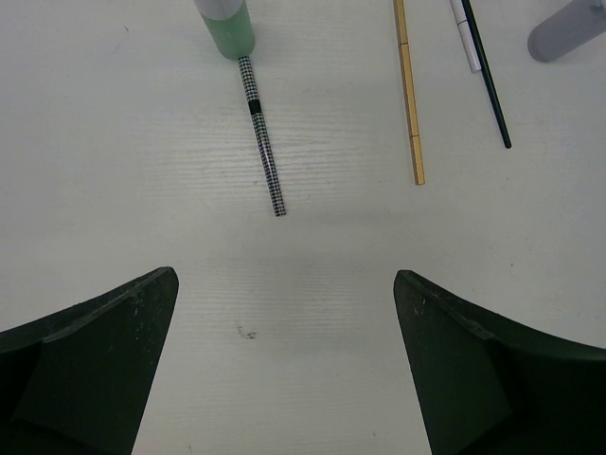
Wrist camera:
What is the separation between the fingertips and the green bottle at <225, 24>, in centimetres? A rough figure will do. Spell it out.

eighteen centimetres

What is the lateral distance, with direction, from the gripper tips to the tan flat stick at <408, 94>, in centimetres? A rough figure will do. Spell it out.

nine centimetres to the right

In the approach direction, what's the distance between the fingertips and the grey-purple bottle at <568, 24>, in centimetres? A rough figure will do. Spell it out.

twenty centimetres

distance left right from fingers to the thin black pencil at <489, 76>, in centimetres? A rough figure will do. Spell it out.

sixteen centimetres to the right

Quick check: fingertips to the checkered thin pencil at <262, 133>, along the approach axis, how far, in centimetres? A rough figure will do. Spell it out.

seventeen centimetres

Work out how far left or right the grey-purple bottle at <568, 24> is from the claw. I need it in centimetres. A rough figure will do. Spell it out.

nineteen centimetres to the right

